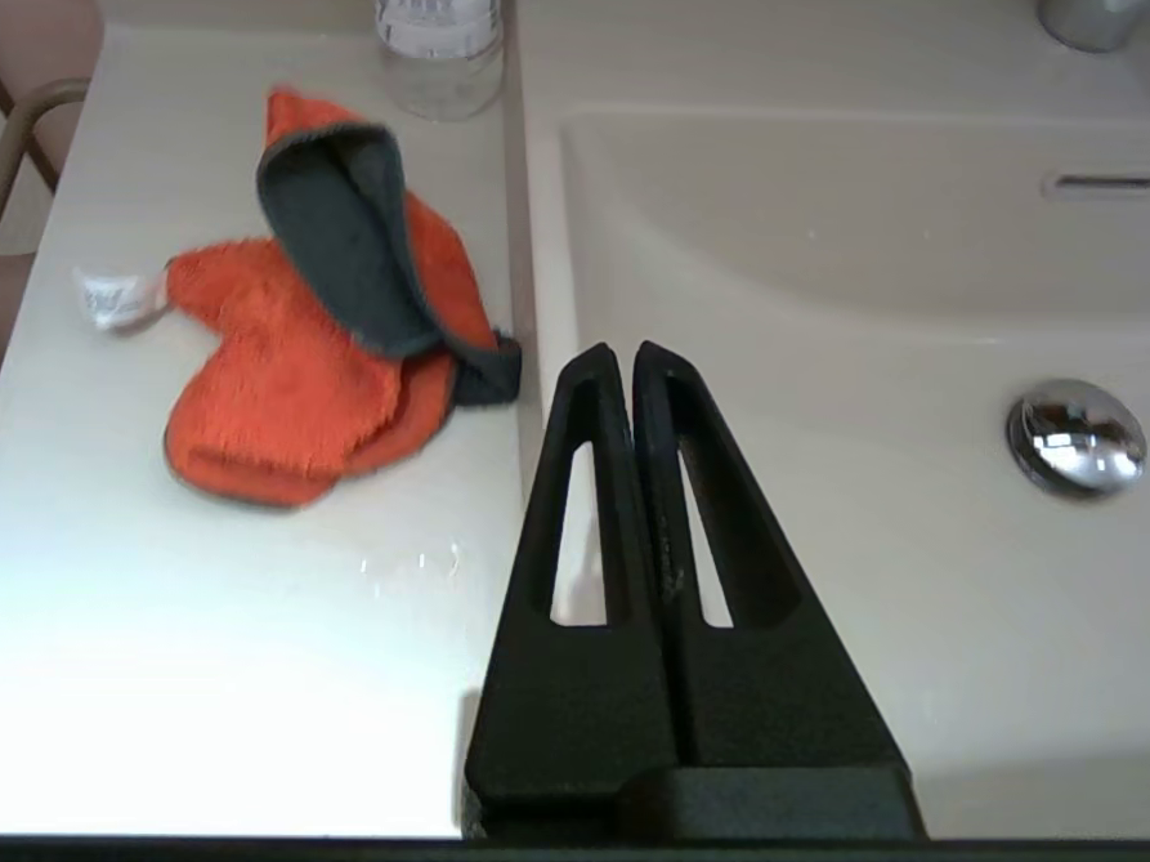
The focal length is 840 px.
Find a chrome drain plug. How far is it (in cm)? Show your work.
Pixel: (1073, 428)
Opposite edges: (1047, 382), (1104, 496)
Apparent size = sqrt((1104 - 1047)^2 + (496 - 382)^2) = 127 px
Real size ≈ 6.5 cm
Depth = focal length * real size / apparent size = 840 * 6.5 / 127 = 43.0 cm
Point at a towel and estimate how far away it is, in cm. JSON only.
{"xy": [340, 309], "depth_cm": 31.4}
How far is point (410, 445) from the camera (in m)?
0.34
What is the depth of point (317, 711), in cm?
29.0
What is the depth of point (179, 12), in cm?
46.7
